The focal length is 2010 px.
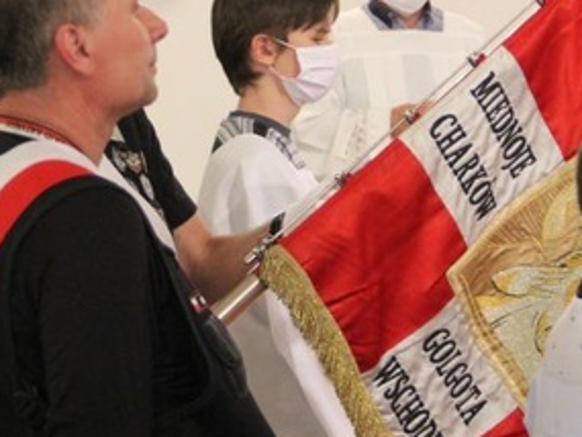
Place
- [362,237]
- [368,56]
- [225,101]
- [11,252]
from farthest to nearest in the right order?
[225,101]
[368,56]
[362,237]
[11,252]

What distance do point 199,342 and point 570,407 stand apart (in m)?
0.75

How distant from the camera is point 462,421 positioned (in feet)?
11.8

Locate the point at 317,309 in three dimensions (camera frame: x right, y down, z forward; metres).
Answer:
(0.05, 0.16, 3.56)

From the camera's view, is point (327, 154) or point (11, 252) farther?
point (327, 154)

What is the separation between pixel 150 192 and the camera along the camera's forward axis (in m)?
3.29

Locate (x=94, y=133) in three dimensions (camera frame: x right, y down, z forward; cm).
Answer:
(-24, -10, 240)

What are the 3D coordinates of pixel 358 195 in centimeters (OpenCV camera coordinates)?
(12, -4, 358)

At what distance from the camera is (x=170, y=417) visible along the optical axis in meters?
2.32

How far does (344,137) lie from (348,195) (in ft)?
16.2

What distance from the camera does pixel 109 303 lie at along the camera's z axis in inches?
85.8

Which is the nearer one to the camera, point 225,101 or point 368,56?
point 368,56

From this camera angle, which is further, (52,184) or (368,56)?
(368,56)

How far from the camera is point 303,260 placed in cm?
354

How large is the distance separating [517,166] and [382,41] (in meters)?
4.85

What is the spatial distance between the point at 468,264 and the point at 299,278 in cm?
32

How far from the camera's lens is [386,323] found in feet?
11.9

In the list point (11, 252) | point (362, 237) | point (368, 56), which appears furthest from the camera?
point (368, 56)

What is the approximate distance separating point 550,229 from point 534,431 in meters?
0.71

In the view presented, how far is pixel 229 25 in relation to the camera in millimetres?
4064

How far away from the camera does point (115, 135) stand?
325cm

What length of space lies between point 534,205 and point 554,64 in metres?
0.26

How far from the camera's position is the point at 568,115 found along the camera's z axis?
12.0ft
